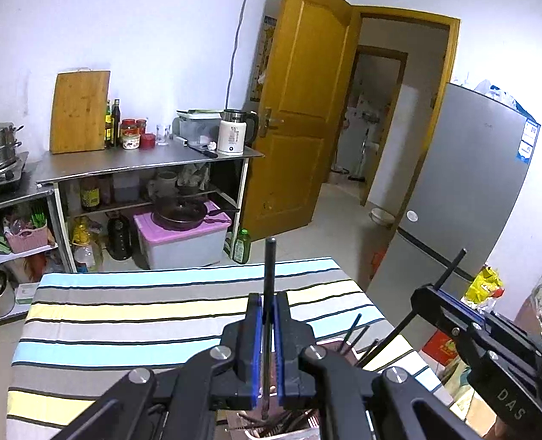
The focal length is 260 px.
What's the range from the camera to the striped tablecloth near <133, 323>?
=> Looks like 39.2 centimeters.
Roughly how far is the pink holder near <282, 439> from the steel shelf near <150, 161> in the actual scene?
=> About 116.2 centimeters, straight-line.
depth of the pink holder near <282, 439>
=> About 21.4 centimeters.
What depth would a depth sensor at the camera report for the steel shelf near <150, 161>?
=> Approximately 109.3 centimeters.
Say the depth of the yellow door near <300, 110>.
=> About 164.3 centimeters.
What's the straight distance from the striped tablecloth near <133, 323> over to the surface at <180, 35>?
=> Around 153.0 centimeters.
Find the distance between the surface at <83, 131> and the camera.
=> That's 106.0 centimeters.
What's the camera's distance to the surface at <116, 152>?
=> Somewhere near 114.1 centimeters.
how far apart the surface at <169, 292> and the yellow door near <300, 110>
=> About 150.4 centimeters apart.
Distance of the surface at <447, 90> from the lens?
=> Its depth is about 86.6 centimeters.
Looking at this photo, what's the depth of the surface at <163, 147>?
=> 133.2 centimeters, roughly.
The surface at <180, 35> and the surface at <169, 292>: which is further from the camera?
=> My answer is the surface at <180, 35>.
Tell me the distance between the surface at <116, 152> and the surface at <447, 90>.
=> That's roughly 159.4 centimeters.
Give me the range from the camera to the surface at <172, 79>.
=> I'd say 132.3 centimeters.
